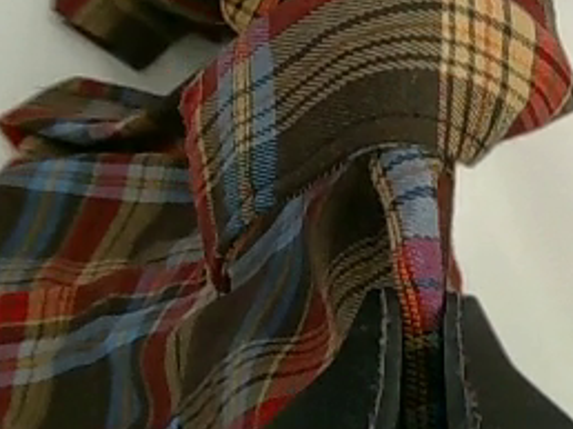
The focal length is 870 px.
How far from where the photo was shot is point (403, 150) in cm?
15.0

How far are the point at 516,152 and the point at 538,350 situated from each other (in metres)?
0.17

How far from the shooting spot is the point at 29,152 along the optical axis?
1.947 feet

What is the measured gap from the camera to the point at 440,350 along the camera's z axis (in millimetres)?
122

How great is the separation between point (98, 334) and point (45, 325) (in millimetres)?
34

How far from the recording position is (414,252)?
13.8cm

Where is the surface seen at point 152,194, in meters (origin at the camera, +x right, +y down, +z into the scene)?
(-0.083, -0.013, 0.571)

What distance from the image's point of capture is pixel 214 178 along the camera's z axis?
190mm

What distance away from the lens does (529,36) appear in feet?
0.53

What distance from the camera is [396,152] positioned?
0.494 ft

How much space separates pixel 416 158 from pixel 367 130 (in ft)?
0.04

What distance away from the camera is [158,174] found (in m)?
0.58

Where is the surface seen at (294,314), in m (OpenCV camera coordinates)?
(0.002, 0.021, 0.190)

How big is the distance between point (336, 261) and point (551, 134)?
0.56m

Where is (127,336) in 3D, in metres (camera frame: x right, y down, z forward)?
(-0.083, 0.066, 0.492)

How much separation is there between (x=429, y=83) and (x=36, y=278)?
42.5cm

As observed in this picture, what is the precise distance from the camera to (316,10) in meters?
0.17
